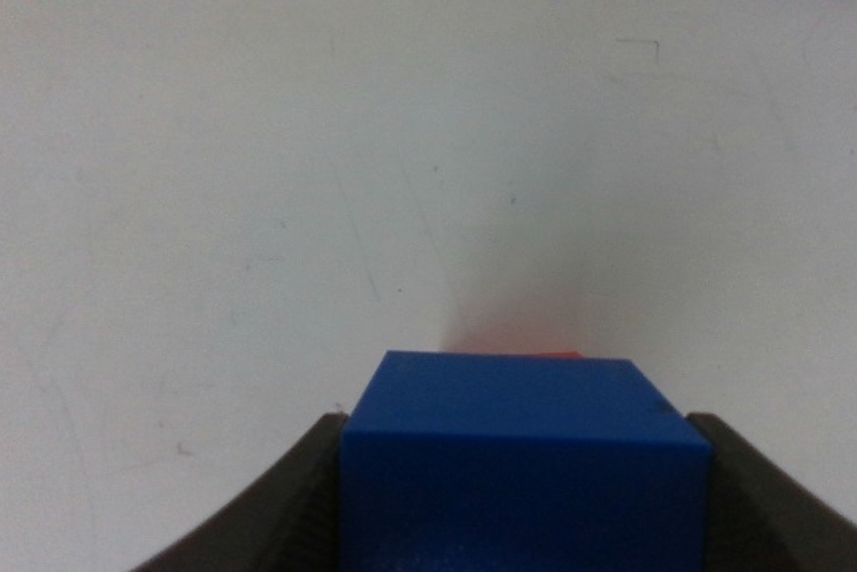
[INFO] TCP correction for the blue cube near 518,461: 1 mm to the right and 2 mm up
